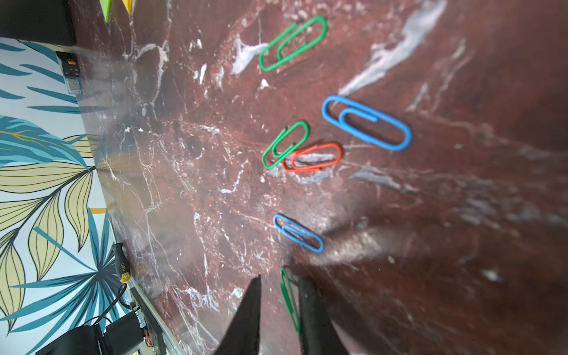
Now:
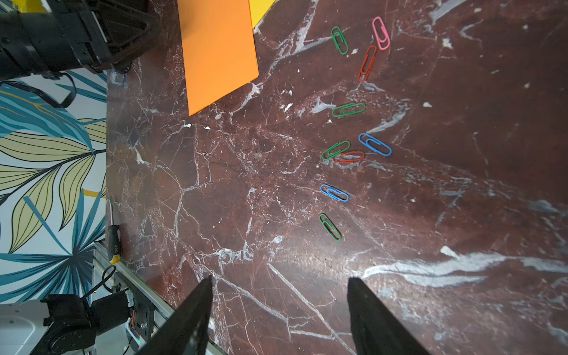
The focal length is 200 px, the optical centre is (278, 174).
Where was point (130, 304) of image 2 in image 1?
[141, 325]
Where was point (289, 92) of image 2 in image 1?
[198, 44]
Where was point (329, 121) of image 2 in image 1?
[264, 83]
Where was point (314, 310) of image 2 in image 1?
out of view
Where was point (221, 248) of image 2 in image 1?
[189, 287]
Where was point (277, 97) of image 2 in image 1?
[186, 59]
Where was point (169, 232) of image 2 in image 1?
[149, 256]
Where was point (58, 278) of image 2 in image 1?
[91, 293]
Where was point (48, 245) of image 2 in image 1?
[72, 266]
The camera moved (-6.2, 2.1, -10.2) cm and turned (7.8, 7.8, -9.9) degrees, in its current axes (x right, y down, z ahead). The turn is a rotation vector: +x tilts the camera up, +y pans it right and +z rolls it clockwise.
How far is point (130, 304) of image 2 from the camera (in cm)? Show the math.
Match in image 1: (141, 325)
Lens distortion: small, but non-square pixels can throw off triangulation
Estimated depth: about 44.1 cm
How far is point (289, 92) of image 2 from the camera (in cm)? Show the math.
Match in image 1: (198, 44)
Lens distortion: small, but non-square pixels can throw off triangulation
Estimated depth: about 21.9 cm
